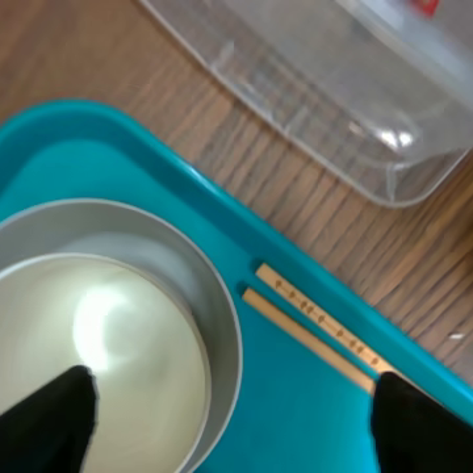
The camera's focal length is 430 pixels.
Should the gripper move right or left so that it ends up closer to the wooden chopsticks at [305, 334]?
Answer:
right
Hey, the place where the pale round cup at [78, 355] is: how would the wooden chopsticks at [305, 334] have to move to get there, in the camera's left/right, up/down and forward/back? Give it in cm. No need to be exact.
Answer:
left by 11, down by 1, back by 0
